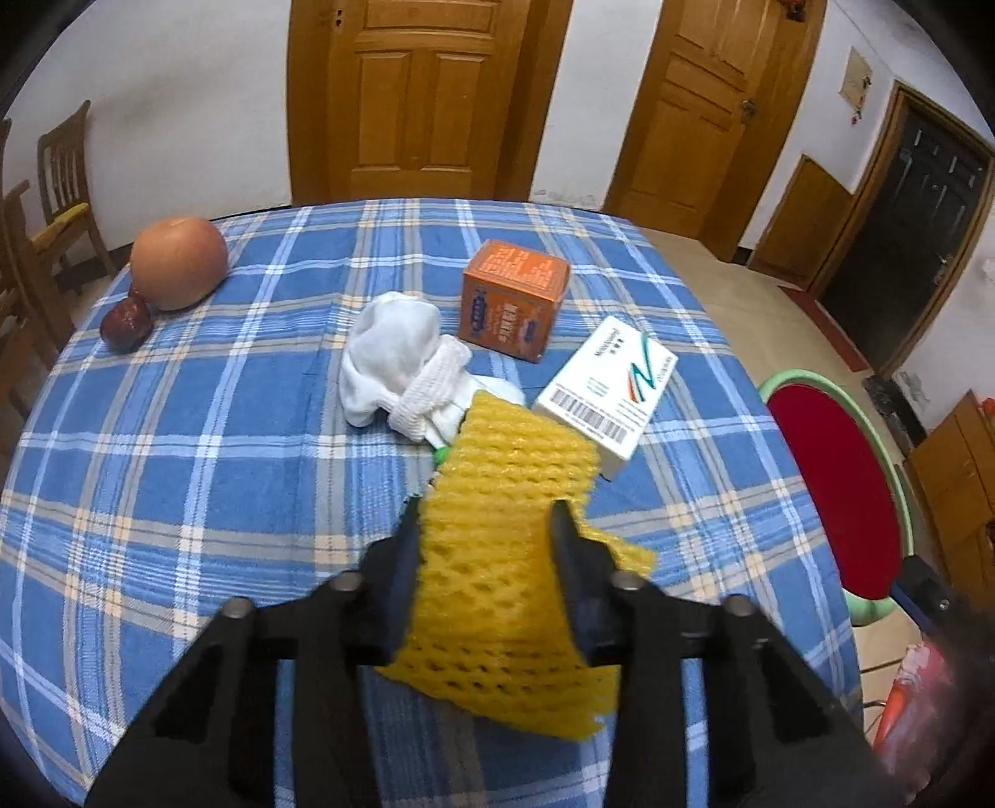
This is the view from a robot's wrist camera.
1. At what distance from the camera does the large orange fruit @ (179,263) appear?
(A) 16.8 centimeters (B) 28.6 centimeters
A
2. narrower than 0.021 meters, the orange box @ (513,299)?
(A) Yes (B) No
B
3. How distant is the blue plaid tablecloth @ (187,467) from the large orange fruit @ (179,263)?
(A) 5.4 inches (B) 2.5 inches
A
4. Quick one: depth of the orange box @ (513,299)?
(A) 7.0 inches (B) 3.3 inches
A
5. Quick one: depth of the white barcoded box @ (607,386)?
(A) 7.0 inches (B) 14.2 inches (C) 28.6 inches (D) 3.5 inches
A
